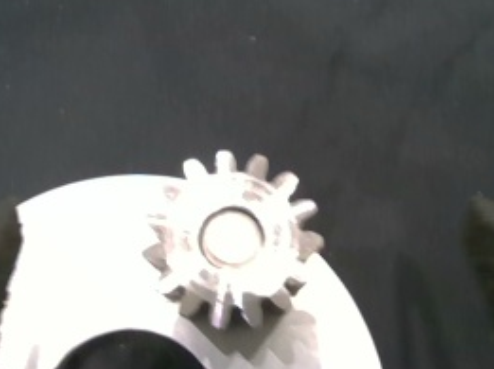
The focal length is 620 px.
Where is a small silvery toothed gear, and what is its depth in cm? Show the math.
Pixel: (229, 252)
Edges: (189, 317), (266, 176)
Apparent size = √((266 - 189)² + (317 - 176)²) = 161 px
True size ≈ 3.5 cm
Depth = focal length · true size / apparent size = 620 · 3.5 / 161 = 13.5 cm
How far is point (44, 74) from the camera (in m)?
0.189
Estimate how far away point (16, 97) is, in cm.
18.9
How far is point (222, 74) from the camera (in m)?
0.184
